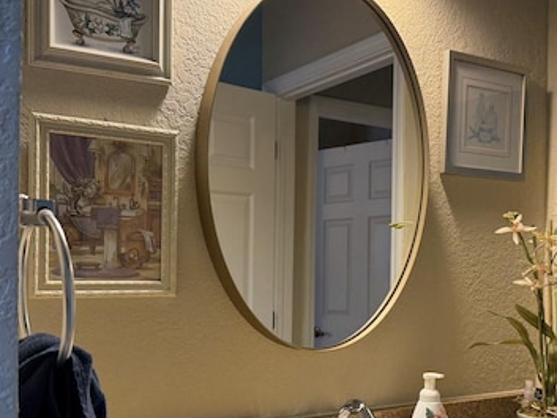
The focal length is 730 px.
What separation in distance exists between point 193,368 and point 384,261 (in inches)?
19.6

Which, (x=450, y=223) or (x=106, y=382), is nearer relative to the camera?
(x=106, y=382)

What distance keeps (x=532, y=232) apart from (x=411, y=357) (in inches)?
16.3

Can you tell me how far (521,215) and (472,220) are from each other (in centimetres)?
16

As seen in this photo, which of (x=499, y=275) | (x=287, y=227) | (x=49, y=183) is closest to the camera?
(x=49, y=183)

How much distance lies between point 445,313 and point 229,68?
29.6 inches

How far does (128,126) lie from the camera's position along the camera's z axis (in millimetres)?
1316

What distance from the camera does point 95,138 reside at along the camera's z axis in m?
1.29

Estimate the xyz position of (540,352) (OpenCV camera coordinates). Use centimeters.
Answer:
(63, 34, 171)

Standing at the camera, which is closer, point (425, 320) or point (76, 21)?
point (76, 21)

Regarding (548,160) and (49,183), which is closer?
(49,183)

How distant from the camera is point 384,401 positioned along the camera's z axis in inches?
62.2

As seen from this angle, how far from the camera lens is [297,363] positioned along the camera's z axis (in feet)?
4.83

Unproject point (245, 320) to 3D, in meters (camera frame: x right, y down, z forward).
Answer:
(-0.06, 0.22, 1.42)

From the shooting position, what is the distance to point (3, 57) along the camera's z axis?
518mm

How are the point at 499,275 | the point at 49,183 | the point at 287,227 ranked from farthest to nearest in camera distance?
the point at 499,275, the point at 287,227, the point at 49,183

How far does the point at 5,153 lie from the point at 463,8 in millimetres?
1475

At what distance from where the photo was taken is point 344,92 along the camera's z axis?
5.24 feet

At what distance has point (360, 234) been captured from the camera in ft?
5.21

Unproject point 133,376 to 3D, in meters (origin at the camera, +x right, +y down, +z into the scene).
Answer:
(-0.26, 0.30, 1.29)

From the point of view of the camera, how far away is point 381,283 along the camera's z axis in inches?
62.9

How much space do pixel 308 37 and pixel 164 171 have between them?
0.42 metres

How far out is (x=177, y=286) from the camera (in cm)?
135
